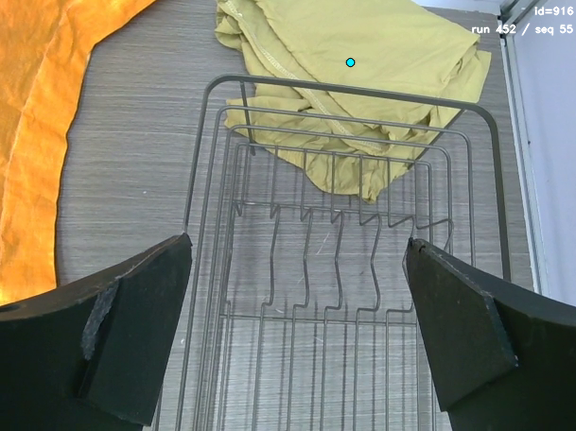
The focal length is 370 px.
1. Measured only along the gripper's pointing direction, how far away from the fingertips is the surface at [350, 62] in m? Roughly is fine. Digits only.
0.29
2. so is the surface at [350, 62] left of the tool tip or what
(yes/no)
No.
